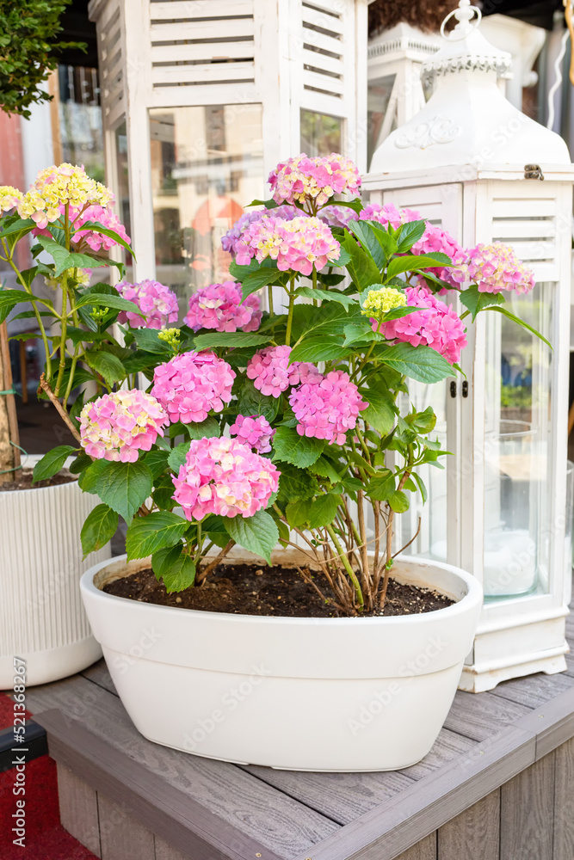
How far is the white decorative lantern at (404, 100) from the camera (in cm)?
223.4
